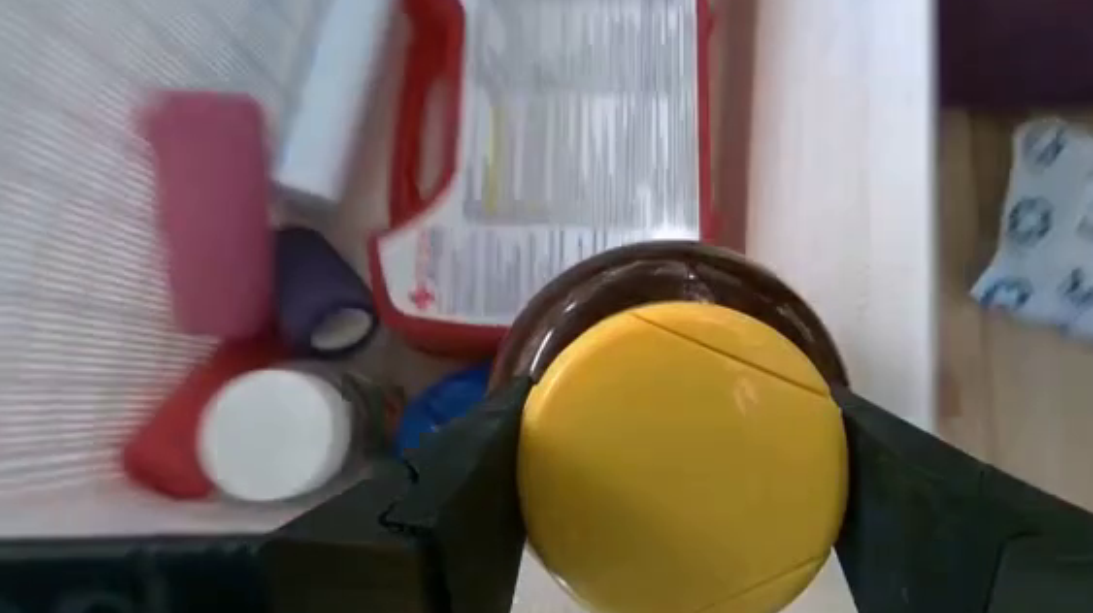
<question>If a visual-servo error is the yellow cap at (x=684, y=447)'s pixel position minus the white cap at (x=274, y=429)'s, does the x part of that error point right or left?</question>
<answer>Right</answer>
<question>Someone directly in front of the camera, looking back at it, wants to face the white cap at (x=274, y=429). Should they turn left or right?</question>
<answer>Right</answer>
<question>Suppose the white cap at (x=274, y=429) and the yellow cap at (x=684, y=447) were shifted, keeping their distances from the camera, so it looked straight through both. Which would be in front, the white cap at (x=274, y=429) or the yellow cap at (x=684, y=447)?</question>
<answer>The yellow cap</answer>
